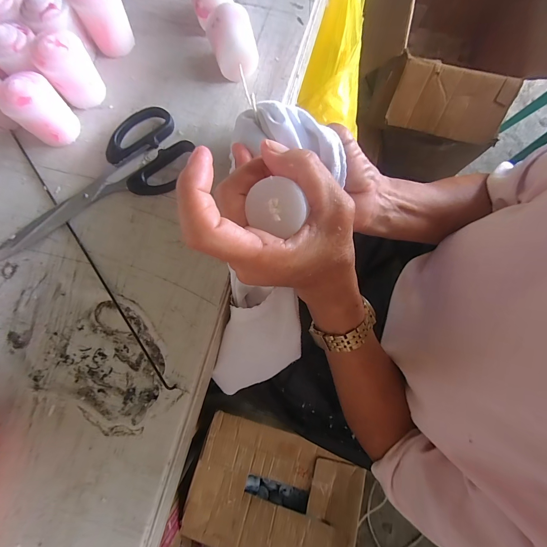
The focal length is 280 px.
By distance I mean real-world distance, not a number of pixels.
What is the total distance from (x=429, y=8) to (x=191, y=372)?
105.4 cm

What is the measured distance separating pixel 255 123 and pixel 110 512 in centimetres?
27.7

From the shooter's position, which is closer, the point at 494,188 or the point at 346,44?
the point at 494,188

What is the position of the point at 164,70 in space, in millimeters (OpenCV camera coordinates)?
(-100, -186, 254)

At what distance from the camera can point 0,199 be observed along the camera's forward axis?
0.22 meters

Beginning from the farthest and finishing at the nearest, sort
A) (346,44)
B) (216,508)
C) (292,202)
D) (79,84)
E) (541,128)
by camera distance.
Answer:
(541,128)
(216,508)
(346,44)
(79,84)
(292,202)

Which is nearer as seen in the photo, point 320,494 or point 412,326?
point 412,326

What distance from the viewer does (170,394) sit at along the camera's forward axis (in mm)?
201

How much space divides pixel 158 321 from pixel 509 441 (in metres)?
0.22

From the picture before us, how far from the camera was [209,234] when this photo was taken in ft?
0.40

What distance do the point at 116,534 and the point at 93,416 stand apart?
76 millimetres

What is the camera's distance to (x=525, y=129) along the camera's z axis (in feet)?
3.89

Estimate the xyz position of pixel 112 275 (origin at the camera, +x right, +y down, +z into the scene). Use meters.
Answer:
(-0.127, 0.002, 0.214)

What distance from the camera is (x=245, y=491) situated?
0.73m

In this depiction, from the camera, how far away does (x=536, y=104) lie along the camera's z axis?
0.99 m

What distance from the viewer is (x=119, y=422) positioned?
19.4 centimetres

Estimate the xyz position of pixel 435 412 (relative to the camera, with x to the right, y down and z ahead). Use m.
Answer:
(0.105, 0.091, 0.189)

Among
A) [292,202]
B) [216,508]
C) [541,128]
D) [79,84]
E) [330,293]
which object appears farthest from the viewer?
[541,128]

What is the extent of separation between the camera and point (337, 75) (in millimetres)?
382

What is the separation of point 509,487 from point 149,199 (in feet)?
0.95

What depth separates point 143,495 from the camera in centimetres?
18.6

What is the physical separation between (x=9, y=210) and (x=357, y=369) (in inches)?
12.44

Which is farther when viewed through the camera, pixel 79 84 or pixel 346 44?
pixel 346 44
